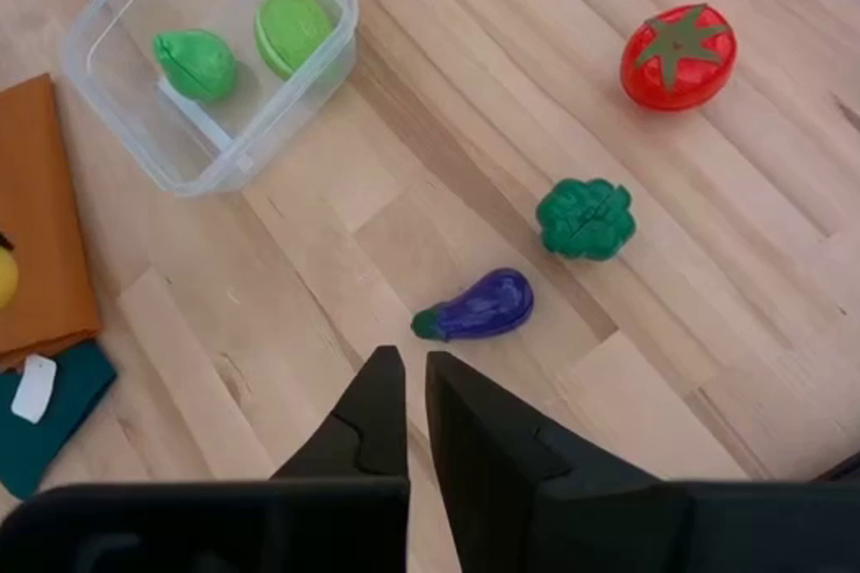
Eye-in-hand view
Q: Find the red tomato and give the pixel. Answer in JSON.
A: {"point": [678, 56]}
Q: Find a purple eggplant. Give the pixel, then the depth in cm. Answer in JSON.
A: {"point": [478, 304], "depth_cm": 30.8}
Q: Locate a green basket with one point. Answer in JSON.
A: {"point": null}
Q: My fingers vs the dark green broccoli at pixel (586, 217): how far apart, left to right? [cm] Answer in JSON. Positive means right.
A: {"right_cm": 10.9}
